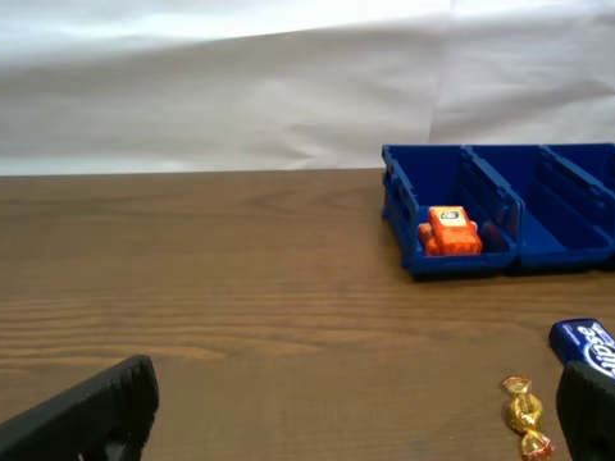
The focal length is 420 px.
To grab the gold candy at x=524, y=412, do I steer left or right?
right
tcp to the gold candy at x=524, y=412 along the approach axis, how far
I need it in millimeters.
123
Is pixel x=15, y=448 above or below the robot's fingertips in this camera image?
below
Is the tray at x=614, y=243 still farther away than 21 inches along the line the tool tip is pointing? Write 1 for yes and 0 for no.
0
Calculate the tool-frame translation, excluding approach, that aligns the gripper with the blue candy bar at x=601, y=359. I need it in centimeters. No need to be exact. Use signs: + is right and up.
17, -14
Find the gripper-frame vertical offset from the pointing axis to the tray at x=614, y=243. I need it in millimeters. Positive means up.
-111
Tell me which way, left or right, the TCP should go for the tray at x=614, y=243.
right
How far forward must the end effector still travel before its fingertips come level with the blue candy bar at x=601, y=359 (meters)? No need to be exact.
0.16
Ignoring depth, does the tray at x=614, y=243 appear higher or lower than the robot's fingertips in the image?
higher
